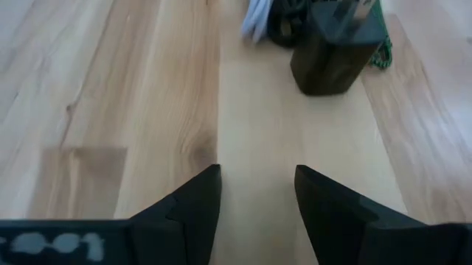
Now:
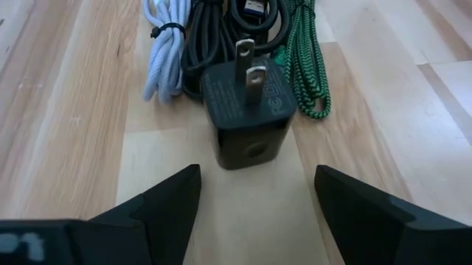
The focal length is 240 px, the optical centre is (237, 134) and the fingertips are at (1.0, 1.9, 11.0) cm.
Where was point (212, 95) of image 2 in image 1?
[319, 22]
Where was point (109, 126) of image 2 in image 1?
[206, 58]
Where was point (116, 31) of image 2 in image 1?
out of view
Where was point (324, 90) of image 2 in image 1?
[388, 44]
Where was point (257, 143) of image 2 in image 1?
[347, 67]
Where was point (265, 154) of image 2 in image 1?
[343, 84]
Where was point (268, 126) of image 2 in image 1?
[361, 50]
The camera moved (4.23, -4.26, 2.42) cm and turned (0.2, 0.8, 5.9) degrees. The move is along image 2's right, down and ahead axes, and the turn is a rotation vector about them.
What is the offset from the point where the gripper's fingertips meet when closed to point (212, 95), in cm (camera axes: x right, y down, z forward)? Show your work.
Match in image 1: (319, 22)
Lens distortion: small
Corrected for the turn = (319, 22) rotated by (-0.2, -0.8, -5.9) degrees = (303, 16)
Shift in x = 303 − 212 = 91 px
Pixels from centre = 303 − 237 = 66 px
Depth = (focal length × move right − pixels from centre × move ahead) ÷ shift = (240 × 4.23 − 66 × 2.42) ÷ 91 = (1015.2 − 159.72) ÷ 91 = 855.48 ÷ 91 = 9.4 cm
Right of the camera = (x − centre x) × depth ÷ focal length = (212 − 237) × 9.4 ÷ 240 = -1.0 cm
Down from the camera = (y − centre y) × depth ÷ focal length = (95 − 134) × 9.4 ÷ 240 = -1.5 cm
Offset = (right, down, depth) − fingertips = (-1.0, -1.5, 9.4) − (1.0, 1.9, 11.0) = (-2.0, -3.4, -1.6) cm
Would the fingertips close on that exact spot? no
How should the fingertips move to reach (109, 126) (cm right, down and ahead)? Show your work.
Match in image 1: (206, 58)
Lens distortion: small
Corrected for the turn = (206, 58) rotated by (-0.2, -0.8, -5.9) degrees = (195, 63)
Shift in x = 195 − 109 = 86 px
Pixels from centre = 195 − 237 = -42 px
Depth = (focal length × move right − pixels from centre × move ahead) ÷ shift = (240 × 4.23 − (-42) × 2.42) ÷ 86 = (1015.2 − (-101.64)) ÷ 86 = 1116.84 ÷ 86 = 13.0 cm
Right of the camera = (x − centre x) × depth ÷ focal length = (109 − 237) × 13.0 ÷ 240 = -6.9 cm
Down from the camera = (y − centre y) × depth ÷ focal length = (126 − 134) × 13.0 ÷ 240 = -0.4 cm
Offset = (right, down, depth) − fingertips = (-6.9, -0.4, 13.0) − (1.0, 1.9, 11.0) = (-7.9, -2.3, 2.0) cm
Would the fingertips close on that exact spot? no
